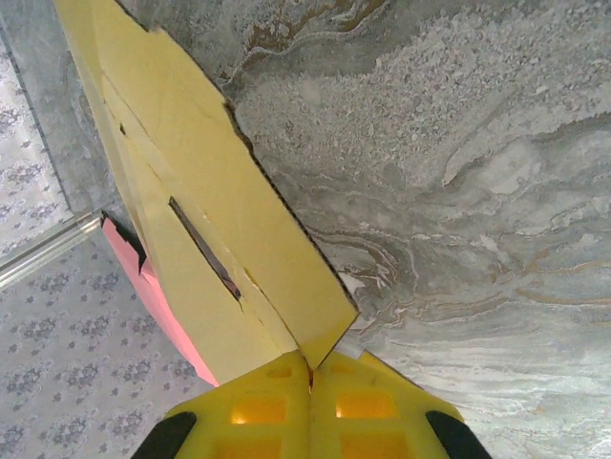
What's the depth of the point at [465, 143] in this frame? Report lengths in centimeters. 14.3 cm.
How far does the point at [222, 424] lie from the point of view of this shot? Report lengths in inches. I'd estimate 2.4 in.
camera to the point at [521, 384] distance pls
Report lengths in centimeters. It's about 20.2 cm away.
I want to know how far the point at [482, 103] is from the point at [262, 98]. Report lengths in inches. About 4.4 in.
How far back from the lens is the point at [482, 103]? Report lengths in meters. Roughly 0.131 m from the viewpoint.
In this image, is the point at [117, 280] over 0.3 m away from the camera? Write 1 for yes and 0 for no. 1
